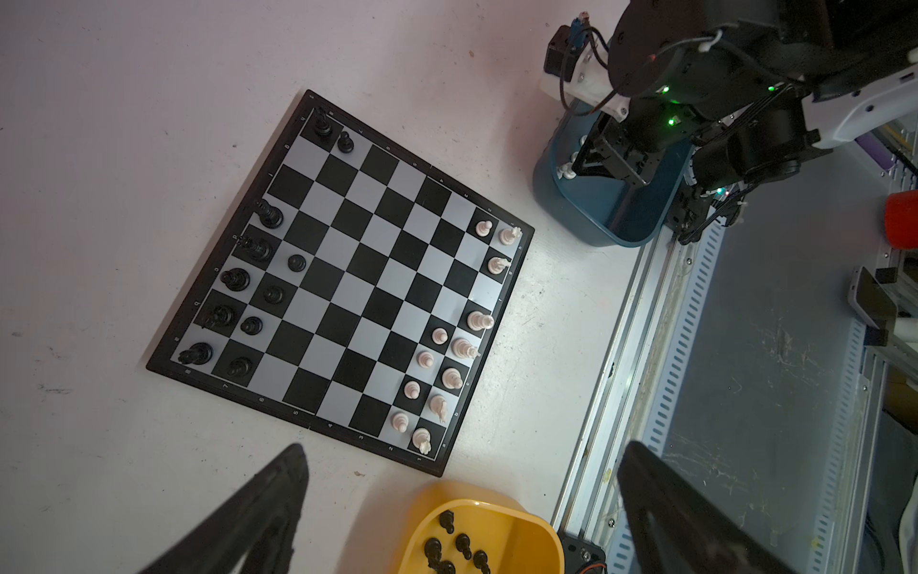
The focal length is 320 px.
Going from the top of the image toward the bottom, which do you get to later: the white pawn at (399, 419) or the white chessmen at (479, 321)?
The white pawn

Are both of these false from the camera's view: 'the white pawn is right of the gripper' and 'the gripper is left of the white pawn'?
Yes

